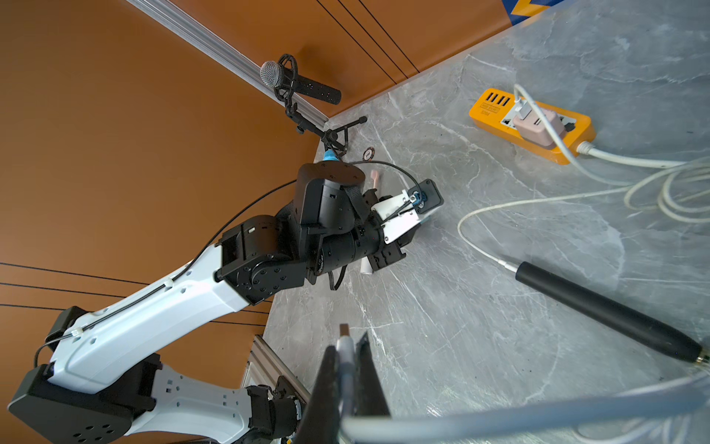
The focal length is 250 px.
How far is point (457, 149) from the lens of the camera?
1.462 ft

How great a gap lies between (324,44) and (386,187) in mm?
371

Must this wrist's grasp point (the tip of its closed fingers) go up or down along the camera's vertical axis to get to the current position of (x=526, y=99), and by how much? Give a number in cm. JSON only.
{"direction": "up", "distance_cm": 18.0}

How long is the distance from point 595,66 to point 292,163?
0.76 m

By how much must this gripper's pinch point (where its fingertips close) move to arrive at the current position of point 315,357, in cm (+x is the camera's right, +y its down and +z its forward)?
(-7.4, 24.6, 46.8)

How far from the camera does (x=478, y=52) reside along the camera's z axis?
474 millimetres

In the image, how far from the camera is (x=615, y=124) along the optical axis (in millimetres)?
293

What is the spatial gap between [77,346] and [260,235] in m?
0.20

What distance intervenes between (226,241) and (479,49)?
544mm

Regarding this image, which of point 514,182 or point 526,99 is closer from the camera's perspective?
point 526,99

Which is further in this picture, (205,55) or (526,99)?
(205,55)

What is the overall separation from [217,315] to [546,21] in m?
0.61

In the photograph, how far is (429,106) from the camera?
529 mm

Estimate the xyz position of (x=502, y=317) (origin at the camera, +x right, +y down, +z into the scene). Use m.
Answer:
(0.199, 0.121, 0.320)

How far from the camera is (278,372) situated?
64.7 centimetres

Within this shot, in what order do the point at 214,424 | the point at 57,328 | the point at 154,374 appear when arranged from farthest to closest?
1. the point at 214,424
2. the point at 154,374
3. the point at 57,328

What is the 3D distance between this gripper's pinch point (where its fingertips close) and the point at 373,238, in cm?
23.9

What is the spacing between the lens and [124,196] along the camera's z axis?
60.4 cm

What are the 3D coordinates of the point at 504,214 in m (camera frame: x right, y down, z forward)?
(0.224, -0.003, 0.354)

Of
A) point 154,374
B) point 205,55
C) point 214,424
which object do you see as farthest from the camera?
point 205,55

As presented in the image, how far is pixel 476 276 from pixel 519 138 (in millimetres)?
190

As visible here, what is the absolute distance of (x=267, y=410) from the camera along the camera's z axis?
496mm

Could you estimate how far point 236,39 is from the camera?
67.7cm

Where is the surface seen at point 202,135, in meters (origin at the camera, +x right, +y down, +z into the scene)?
(-0.409, -0.215, 0.703)

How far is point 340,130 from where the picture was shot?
668mm

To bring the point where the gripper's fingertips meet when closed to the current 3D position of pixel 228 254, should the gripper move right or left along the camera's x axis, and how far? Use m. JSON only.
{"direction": "left", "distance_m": 0.130}
